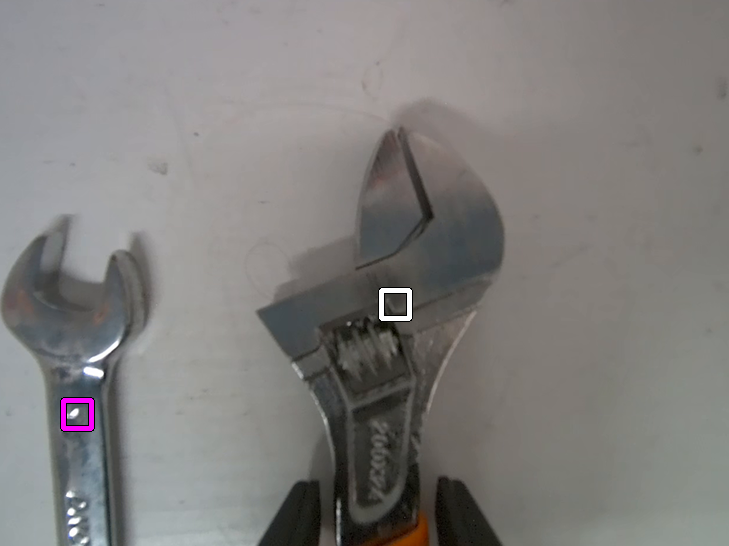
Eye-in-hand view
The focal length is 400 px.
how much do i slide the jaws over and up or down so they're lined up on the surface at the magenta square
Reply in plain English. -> Correction is 6.8 centimetres left and 2.1 centimetres up.
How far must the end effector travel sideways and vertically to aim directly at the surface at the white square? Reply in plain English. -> Adjust 0.4 centimetres right and 4.8 centimetres up.
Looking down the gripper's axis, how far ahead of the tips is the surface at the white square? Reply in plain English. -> About 0.6 centimetres, forward only.
